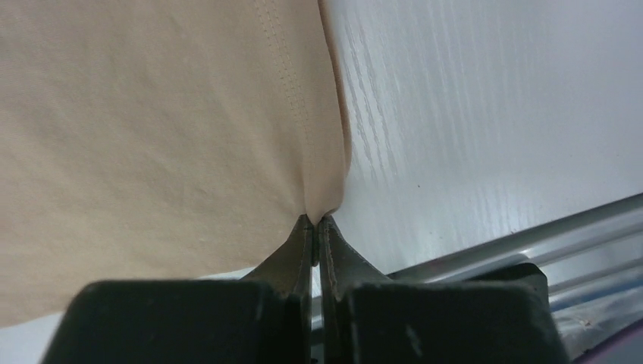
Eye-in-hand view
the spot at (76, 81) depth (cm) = 13.1
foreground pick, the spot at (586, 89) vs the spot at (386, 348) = spot at (386, 348)
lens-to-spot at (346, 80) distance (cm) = 13.8
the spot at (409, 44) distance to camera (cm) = 13.4
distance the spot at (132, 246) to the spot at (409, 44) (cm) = 16.3
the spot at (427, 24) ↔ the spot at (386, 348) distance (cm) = 13.3
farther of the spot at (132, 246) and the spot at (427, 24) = spot at (132, 246)
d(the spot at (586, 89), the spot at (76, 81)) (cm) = 22.0
